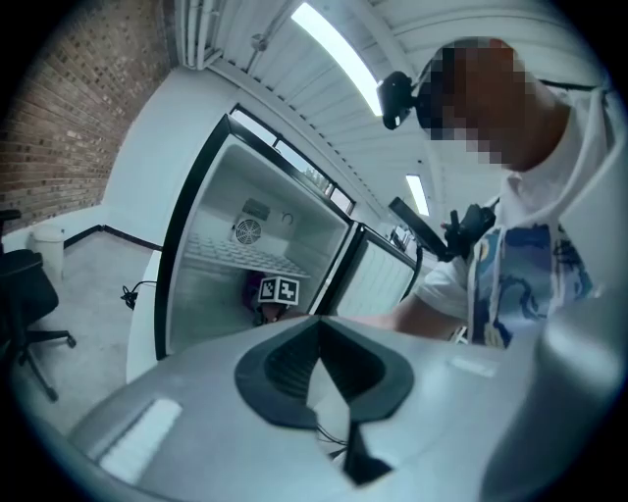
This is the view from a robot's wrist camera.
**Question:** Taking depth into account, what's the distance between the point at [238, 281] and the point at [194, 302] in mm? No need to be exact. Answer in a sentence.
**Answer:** The straight-line distance between the point at [238, 281] and the point at [194, 302] is 156 mm.

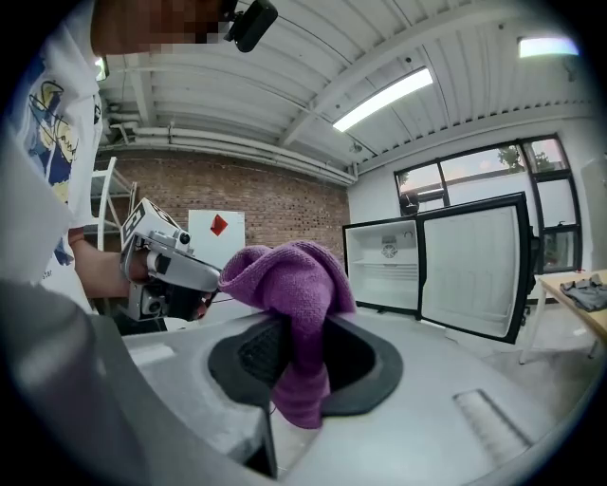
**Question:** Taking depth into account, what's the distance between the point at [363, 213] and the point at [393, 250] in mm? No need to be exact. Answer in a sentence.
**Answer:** The straight-line distance between the point at [363, 213] and the point at [393, 250] is 2431 mm.

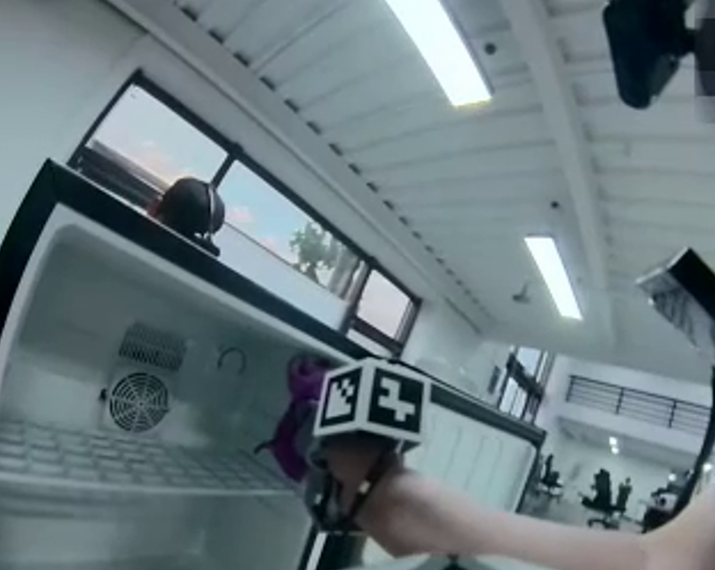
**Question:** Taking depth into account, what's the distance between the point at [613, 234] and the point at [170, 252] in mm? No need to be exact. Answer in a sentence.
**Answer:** The straight-line distance between the point at [613, 234] and the point at [170, 252] is 2590 mm.

